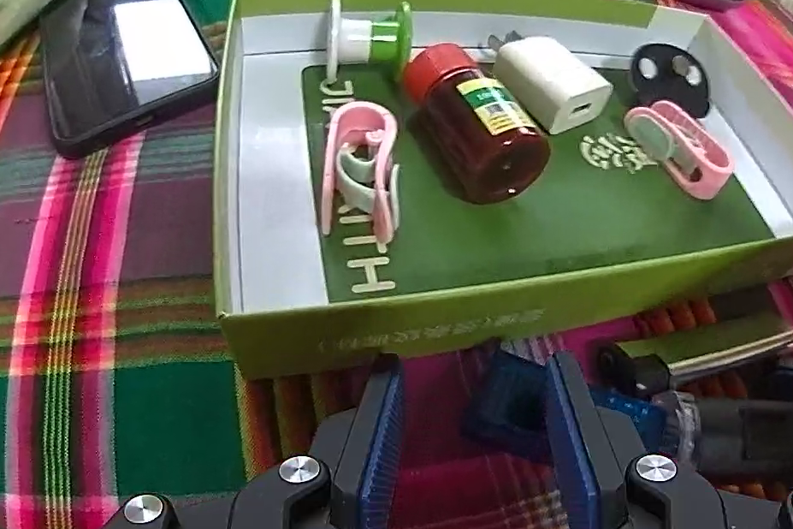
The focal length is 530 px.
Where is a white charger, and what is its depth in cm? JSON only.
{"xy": [559, 92], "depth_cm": 19.8}
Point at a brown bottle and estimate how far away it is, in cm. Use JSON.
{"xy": [494, 150], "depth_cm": 15.9}
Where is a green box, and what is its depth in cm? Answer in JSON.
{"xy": [602, 239], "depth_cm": 18.3}
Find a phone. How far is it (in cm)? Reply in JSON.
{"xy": [127, 57], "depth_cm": 17.8}
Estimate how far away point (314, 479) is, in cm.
7.5
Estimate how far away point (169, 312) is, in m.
0.133
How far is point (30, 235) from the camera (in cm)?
13.3
